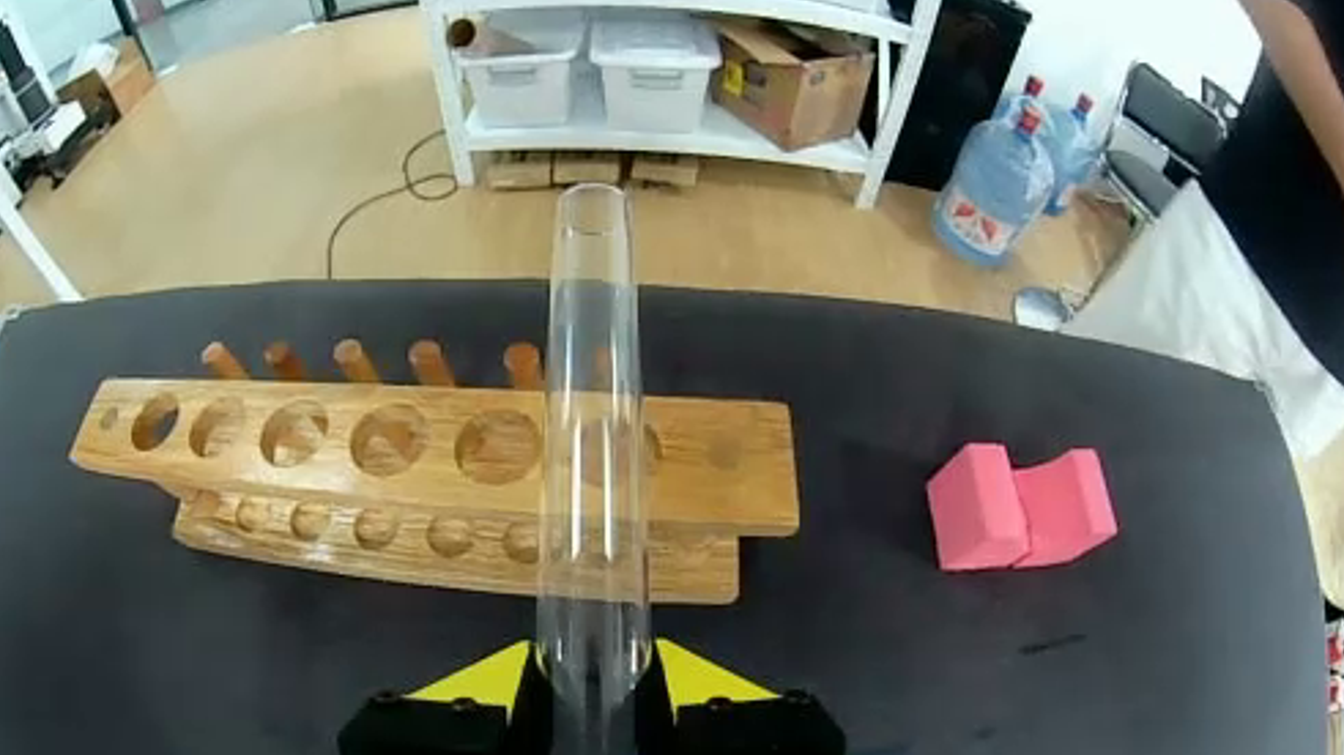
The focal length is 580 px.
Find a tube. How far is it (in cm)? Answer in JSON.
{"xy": [595, 622], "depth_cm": 9.7}
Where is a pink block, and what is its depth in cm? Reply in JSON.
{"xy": [970, 496], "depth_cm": 19.3}
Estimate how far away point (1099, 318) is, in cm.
116.3
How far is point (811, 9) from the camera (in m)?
0.961
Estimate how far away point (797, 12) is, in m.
0.972
